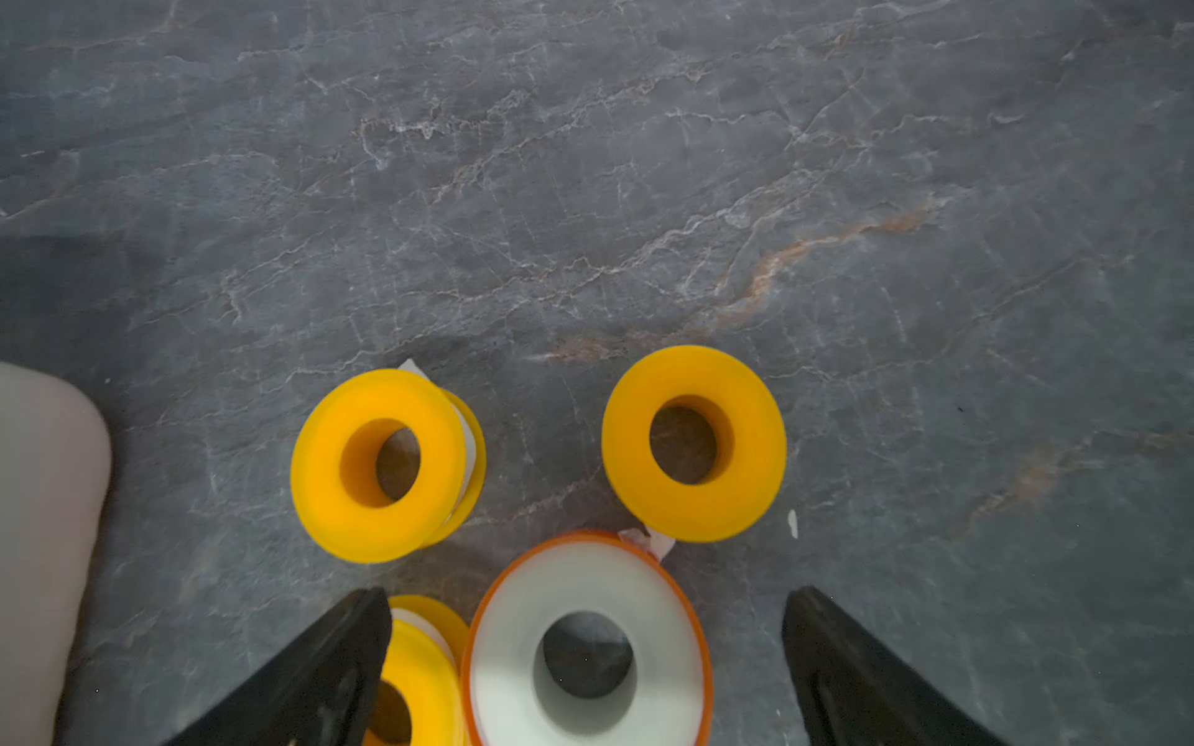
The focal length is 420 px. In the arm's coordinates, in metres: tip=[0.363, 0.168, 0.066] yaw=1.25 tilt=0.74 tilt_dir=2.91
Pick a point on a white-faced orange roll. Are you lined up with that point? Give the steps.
White-faced orange roll: pixel (584, 646)
Spot straight below the gripper: (595, 582)
Offset right in the picture: about -0.005 m
Offset up in the picture: about -0.023 m
Picture right, in the arm's axes = (cos(yaw), sin(yaw)) = (cos(1.25), sin(1.25)) = (0.315, 0.949)
Picture up, in the arm's axes = (-sin(yaw), cos(yaw)) = (-0.949, 0.315)
Move = offset right * picture right + offset up * picture up = -0.005 * (0.315, 0.949) + (-0.023) * (-0.949, 0.315) = (0.020, -0.012) m
Goal = tip + move = (0.363, 0.168) + (0.020, -0.012) = (0.383, 0.156) m
Length of the move = sqrt(0.020^2 + (-0.012)^2) = 0.023 m
Lined up (within 0.02 m)? 0.023 >= 0.02, so no
